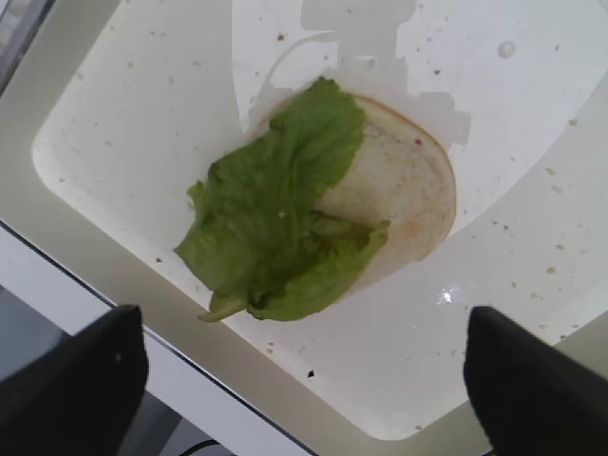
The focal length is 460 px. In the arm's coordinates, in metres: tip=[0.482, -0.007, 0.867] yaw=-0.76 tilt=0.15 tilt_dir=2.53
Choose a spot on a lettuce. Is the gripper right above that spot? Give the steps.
Lettuce: pixel (276, 229)
Spot straight below the gripper: (329, 240)
Offset right in the image: about -0.020 m
Offset up in the image: about 0.005 m
Image right, in the arm's axes = (cos(yaw), sin(yaw)) = (cos(-0.76), sin(-0.76)) = (0.725, -0.689)
Image up, in the arm's axes = (-sin(yaw), cos(yaw)) = (0.689, 0.725)
Move = offset right * image right + offset up * image up = -0.020 * (0.725, -0.689) + 0.005 * (0.689, 0.725) = (-0.011, 0.017) m
New position = tip + move = (0.482, -0.007) + (-0.011, 0.017) = (0.471, 0.010) m
Distance to move = sqrt((-0.011)^2 + 0.017^2) = 0.02025 m
Lined up (within 0.02 m)? 0.02025 >= 0.02, so no
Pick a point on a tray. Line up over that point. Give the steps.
Tray: pixel (114, 271)
Spot straight below the gripper: (329, 240)
Offset right in the image: about -0.098 m
Offset up in the image: about -0.031 m
Image right, in the arm's axes = (cos(yaw), sin(yaw)) = (cos(-0.76), sin(-0.76)) = (0.725, -0.689)
Image up, in the arm's axes = (-sin(yaw), cos(yaw)) = (0.689, 0.725)
Move = offset right * image right + offset up * image up = -0.098 * (0.725, -0.689) + (-0.031) * (0.689, 0.725) = (-0.092, 0.045) m
New position = tip + move = (0.482, -0.007) + (-0.092, 0.045) = (0.390, 0.038) m
Distance to move = sqrt((-0.092)^2 + 0.045^2) = 0.102 m
Already lined up (within 0.02 m)? 0.102 >= 0.02, so no
